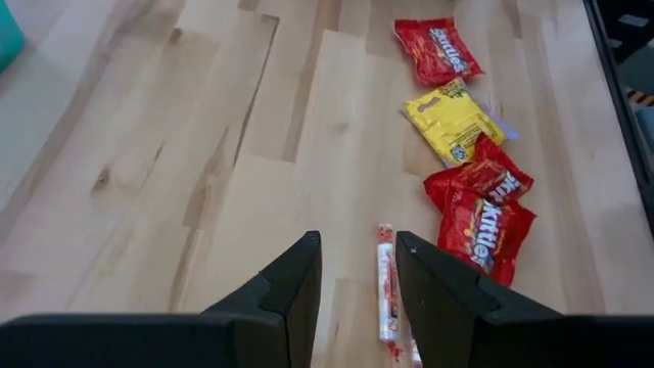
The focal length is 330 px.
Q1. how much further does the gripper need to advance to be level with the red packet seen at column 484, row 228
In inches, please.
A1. 4.7 in

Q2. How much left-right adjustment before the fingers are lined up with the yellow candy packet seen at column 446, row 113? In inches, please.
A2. 3.5 in to the right

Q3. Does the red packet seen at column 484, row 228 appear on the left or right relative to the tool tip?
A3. right

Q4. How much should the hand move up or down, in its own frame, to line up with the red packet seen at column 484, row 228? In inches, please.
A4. 2.2 in down

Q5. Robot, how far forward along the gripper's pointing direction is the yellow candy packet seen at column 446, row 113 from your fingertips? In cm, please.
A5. 19.3 cm

